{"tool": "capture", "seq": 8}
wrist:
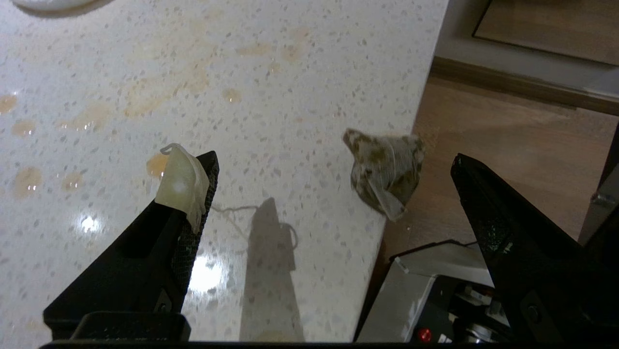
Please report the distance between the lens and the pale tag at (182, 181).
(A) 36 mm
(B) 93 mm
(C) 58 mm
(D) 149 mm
B
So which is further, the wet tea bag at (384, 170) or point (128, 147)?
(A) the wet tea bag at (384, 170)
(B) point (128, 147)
B
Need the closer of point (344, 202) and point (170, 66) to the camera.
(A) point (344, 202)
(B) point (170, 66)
A
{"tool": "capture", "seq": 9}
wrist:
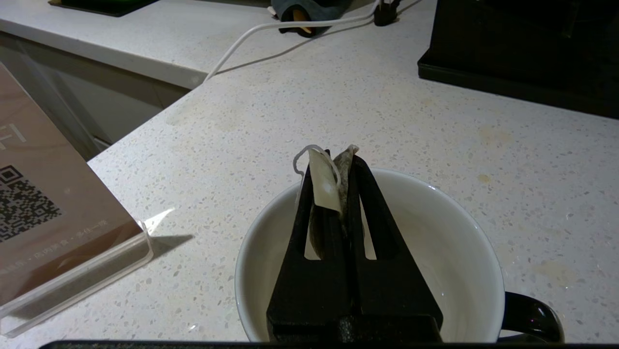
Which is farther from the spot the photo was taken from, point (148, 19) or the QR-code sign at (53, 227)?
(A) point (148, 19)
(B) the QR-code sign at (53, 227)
A
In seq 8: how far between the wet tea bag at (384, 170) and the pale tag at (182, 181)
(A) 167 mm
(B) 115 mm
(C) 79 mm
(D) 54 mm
C
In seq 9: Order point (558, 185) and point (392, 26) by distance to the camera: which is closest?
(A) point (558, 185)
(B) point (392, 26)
A
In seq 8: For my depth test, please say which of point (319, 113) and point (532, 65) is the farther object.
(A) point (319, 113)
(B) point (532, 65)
B
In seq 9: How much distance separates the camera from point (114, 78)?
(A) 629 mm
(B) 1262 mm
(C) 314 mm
A
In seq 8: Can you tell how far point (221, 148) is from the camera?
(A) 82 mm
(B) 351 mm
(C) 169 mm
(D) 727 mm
C
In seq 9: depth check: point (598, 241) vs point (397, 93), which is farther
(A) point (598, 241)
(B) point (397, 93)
B
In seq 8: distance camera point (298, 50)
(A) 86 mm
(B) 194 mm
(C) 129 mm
B
